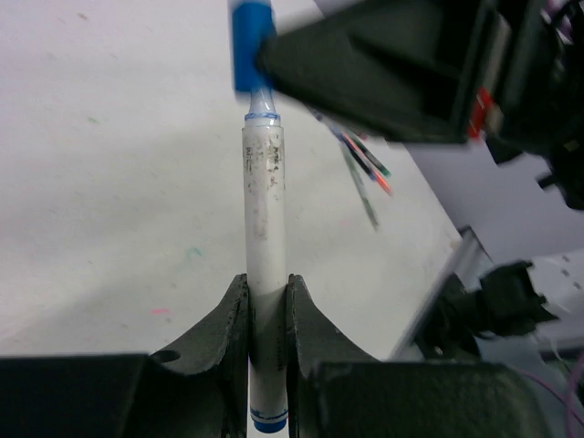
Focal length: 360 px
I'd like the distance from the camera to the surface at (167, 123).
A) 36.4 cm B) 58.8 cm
A

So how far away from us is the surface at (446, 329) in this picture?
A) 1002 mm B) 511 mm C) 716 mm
B

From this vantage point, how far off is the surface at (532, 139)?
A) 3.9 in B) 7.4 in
B

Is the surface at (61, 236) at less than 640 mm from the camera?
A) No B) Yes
B

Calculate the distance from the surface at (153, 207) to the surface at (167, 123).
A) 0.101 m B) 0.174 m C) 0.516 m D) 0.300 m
A

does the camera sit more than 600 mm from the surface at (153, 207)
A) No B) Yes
A

